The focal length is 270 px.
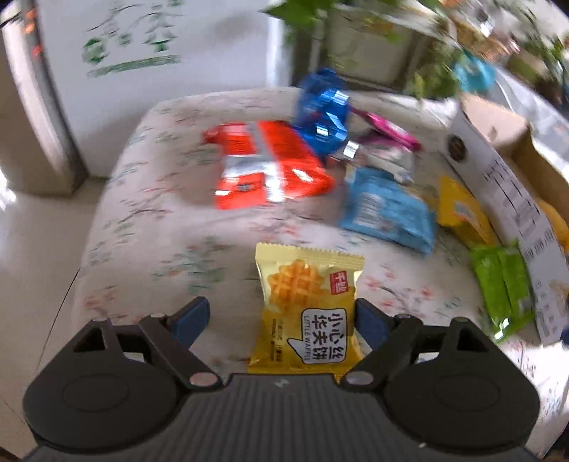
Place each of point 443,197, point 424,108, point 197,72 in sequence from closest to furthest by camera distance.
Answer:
point 443,197 → point 197,72 → point 424,108

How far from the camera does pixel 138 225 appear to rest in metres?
0.191

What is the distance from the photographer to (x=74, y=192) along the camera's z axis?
1.947 ft

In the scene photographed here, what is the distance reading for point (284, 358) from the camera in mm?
116

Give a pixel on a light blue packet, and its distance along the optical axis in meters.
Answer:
(388, 210), 0.194 meters

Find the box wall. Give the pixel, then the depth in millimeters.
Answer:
[505,199], 193 millimeters

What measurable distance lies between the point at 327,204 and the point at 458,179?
0.187 meters

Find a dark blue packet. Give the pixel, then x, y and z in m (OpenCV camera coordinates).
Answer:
(324,114), at (0.039, -0.112, 0.220)

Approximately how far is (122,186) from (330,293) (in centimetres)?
21.3

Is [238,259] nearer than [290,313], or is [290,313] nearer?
[290,313]

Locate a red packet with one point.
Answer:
(267, 167)

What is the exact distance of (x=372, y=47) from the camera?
0.488m

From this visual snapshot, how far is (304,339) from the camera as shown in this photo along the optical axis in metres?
0.119

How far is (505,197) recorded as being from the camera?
0.635 feet

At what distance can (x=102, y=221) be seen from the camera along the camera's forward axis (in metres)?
0.192

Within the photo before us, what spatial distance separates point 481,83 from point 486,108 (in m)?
0.235

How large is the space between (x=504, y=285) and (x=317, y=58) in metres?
0.603

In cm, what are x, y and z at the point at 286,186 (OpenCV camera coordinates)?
(0.4, -4.1, 20.7)

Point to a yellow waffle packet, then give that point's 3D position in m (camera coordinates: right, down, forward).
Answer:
(306,313), at (0.012, 0.036, 0.124)

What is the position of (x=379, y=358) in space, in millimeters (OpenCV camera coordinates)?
(28, 35, 67)

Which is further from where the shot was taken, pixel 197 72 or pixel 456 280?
pixel 197 72

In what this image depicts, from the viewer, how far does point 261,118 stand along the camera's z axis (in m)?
0.308

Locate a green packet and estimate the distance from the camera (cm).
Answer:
(501, 284), 16.1 cm
